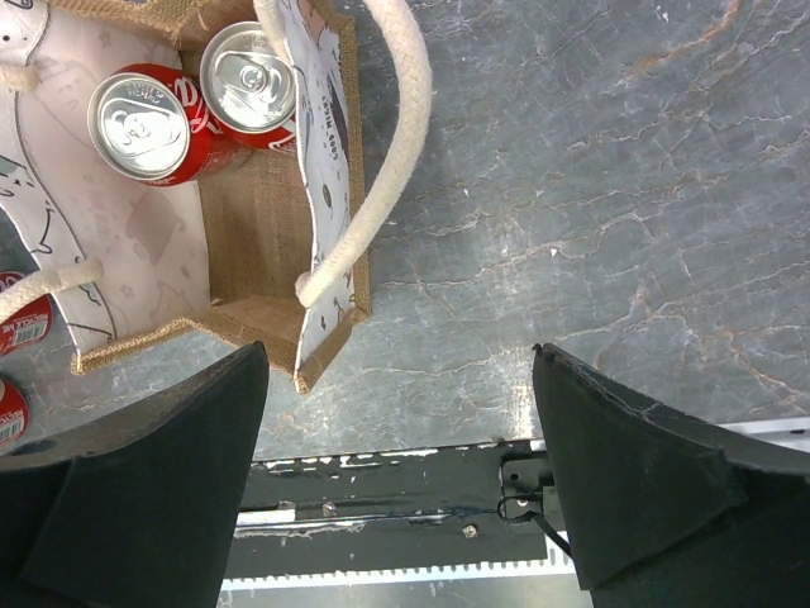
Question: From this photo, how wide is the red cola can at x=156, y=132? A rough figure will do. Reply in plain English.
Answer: Measured across, the red cola can at x=156, y=132 comes to 6 cm.

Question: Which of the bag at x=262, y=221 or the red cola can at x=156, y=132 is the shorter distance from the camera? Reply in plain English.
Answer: In the comparison between the bag at x=262, y=221 and the red cola can at x=156, y=132, the closer to the camera is the red cola can.

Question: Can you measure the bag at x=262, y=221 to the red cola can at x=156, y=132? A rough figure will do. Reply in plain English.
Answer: The bag at x=262, y=221 and the red cola can at x=156, y=132 sit about 13 cm from each other.

